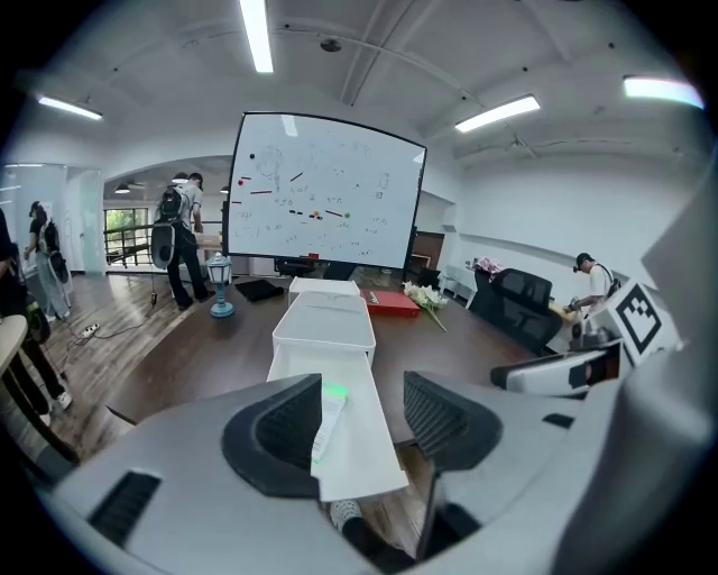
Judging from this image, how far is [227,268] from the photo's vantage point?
1.361 feet

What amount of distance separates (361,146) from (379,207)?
39.8 centimetres

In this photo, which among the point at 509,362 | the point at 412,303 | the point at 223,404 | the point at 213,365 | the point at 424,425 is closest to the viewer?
the point at 223,404

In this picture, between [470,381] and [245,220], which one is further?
[245,220]

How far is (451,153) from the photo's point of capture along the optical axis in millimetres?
2906

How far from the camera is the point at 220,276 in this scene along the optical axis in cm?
40.1

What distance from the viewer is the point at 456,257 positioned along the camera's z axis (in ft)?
11.824

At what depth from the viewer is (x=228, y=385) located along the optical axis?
0.242 metres

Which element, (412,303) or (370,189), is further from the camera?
(370,189)

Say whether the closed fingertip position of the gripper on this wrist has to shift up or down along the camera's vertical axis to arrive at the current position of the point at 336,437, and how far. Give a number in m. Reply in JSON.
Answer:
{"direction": "down", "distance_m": 0.164}

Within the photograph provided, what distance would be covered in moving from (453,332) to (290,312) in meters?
0.557

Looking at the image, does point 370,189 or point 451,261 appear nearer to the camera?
point 370,189

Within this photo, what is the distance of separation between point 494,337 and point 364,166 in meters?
1.125

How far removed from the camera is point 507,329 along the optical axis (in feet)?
2.283

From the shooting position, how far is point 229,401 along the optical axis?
0.194 ft

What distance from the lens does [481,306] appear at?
87.9 centimetres

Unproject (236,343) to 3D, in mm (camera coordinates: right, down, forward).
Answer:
(-311, 135, 352)

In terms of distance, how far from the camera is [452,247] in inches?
143.08

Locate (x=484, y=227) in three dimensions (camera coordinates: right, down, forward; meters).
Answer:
(2.476, -1.240, 2.873)

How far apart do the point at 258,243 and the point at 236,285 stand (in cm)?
37.6

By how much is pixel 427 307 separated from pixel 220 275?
782mm

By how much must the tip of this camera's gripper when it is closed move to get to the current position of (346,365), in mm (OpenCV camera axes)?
(-39, 103, 214)

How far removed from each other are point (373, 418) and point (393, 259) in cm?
102.9

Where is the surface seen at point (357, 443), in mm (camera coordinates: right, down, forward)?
(-6, 221, 191)

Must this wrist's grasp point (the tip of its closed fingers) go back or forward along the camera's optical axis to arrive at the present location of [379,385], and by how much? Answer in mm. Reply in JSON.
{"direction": "forward", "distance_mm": 214}

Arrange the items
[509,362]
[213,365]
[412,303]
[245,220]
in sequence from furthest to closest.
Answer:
[245,220] > [412,303] > [509,362] > [213,365]

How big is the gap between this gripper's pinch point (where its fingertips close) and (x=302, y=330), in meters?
0.253
